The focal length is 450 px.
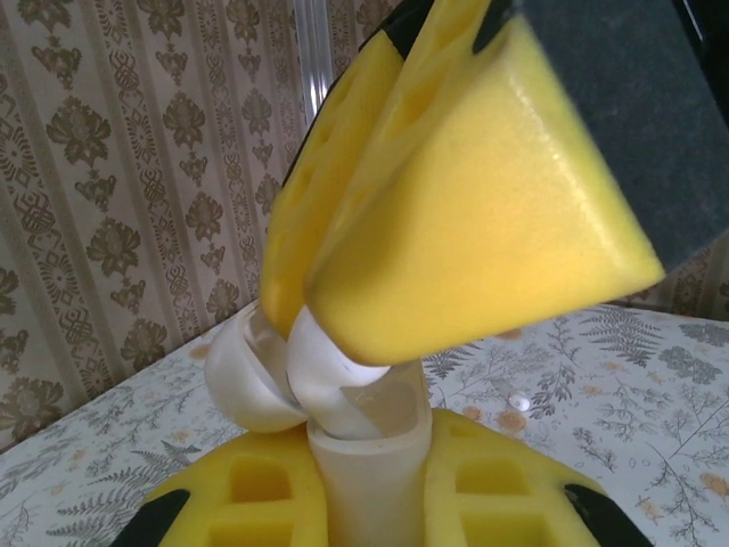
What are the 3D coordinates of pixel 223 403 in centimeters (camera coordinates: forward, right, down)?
(6.9, -2.2, 2.0)

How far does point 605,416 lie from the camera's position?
436 mm

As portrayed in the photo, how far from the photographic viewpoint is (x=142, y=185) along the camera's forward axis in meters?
0.561

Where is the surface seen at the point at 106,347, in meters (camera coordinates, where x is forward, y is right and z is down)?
(0.544, -0.324, 0.090)

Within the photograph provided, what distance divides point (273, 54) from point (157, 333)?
0.477 metres

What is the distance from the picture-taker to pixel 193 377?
0.546 meters

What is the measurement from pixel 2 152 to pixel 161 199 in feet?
0.581

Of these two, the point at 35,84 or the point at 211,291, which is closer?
the point at 35,84

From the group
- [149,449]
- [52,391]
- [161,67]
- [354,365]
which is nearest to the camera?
[354,365]

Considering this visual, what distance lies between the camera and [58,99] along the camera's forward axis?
466 mm

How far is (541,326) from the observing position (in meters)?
0.604

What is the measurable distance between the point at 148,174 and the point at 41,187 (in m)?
0.125

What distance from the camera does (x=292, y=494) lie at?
60 mm

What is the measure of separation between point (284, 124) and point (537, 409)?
1.970 feet

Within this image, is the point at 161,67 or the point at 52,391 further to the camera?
the point at 161,67

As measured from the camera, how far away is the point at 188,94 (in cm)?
59.9

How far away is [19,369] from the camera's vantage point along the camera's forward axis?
465 mm
